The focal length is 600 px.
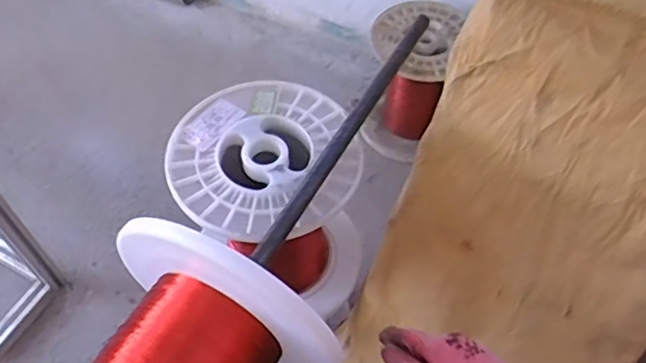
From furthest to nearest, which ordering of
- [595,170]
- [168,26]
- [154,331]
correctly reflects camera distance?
[168,26] > [595,170] > [154,331]

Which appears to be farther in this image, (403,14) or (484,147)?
(403,14)

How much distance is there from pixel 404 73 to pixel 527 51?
0.426m

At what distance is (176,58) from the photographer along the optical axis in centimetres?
129.9

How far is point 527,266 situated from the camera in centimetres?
65.6

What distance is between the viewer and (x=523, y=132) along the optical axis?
2.030ft

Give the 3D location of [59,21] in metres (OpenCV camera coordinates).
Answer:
(-0.594, -0.361, 1.346)

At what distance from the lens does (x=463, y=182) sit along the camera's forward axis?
65.7 cm

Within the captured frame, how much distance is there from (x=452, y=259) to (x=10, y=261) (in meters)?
0.747

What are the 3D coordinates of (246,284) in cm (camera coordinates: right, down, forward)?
(-5.6, 7.5, 43.4)

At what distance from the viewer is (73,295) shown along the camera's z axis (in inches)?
39.01

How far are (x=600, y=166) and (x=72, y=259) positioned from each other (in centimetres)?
85.0

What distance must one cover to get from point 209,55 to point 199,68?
4.5 centimetres

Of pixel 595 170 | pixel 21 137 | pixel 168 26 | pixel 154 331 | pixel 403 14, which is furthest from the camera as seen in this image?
pixel 168 26

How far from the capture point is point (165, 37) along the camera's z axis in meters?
1.327

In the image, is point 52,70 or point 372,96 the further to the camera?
point 52,70

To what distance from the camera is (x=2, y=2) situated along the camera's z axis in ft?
4.684

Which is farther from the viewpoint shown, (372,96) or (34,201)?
(34,201)

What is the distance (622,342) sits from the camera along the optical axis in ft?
2.093

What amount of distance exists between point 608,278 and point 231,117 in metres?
0.435

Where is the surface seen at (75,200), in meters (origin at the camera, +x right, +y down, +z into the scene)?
(-0.460, 0.036, 1.112)

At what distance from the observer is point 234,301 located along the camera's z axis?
18.04 inches

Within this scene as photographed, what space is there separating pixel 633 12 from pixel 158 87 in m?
0.946
